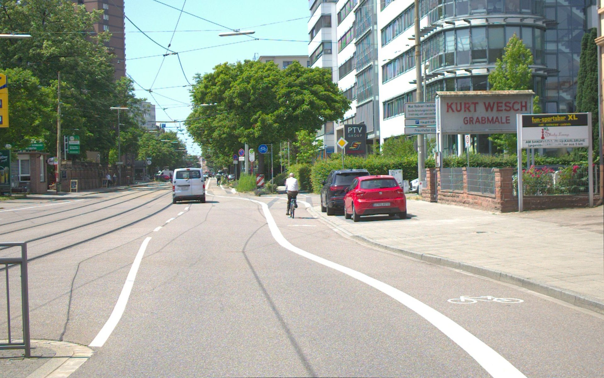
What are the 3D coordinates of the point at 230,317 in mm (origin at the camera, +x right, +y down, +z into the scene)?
(-722, 1356, 11144)

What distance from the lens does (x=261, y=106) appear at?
238 ft

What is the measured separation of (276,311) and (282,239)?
12.2 m

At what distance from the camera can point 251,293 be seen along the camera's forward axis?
43.9ft

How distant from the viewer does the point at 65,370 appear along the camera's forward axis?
8.12 metres

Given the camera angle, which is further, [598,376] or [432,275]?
[432,275]

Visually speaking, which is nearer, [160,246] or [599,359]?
[599,359]

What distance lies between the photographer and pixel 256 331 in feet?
32.9

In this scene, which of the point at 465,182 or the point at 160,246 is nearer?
the point at 160,246

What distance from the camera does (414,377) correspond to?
786 cm

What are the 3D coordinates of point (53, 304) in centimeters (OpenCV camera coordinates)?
(-282, 136, 1237)

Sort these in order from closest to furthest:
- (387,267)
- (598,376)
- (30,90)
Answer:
(598,376) → (387,267) → (30,90)

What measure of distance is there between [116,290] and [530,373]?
6.96 meters

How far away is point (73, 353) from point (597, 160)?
84.6ft

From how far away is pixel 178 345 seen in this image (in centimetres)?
929

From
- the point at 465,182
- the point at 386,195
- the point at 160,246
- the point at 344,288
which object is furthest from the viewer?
the point at 465,182

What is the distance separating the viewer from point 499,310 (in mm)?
11591

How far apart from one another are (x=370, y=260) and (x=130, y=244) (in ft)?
20.5

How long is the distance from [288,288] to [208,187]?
4168 centimetres

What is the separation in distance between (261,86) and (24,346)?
63.2 m

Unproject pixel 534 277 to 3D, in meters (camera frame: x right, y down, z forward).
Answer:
(3.13, 1.22, 14.40)

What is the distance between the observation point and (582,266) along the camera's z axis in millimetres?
15397

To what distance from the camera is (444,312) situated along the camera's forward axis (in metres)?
11.6
